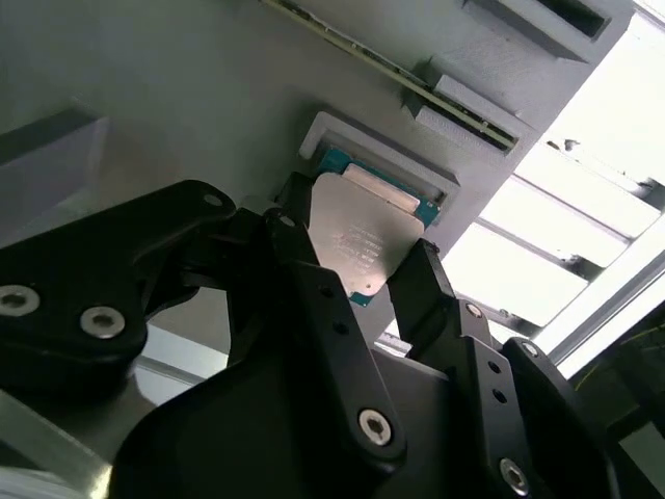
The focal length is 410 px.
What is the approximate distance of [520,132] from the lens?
12.4 centimetres

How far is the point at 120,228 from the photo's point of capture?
3.27 inches

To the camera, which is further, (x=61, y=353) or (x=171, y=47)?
(x=171, y=47)

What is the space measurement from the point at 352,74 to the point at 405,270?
7.0 centimetres

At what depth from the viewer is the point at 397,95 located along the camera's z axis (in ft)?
0.465

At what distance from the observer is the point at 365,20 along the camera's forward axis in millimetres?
130

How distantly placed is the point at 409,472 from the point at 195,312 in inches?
5.99

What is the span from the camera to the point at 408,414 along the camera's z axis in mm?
76

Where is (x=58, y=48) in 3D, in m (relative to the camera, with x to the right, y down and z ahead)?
(-0.093, -0.068, 0.139)

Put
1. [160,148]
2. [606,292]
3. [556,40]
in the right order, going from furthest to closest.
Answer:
[606,292], [160,148], [556,40]

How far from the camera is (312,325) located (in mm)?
76

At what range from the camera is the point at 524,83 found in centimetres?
13.7

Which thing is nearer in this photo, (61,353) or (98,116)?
(61,353)

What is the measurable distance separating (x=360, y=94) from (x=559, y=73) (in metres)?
0.066

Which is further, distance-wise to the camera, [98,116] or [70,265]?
[98,116]

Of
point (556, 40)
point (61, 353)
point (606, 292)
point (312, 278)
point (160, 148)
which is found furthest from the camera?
point (606, 292)

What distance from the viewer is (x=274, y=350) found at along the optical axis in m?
0.080

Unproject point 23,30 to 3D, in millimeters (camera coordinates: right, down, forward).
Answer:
(-104, -73, 137)

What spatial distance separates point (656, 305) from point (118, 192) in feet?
0.795

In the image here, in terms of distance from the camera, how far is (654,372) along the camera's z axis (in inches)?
51.10

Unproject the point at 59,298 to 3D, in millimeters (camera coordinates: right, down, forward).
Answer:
(-42, 8, 63)
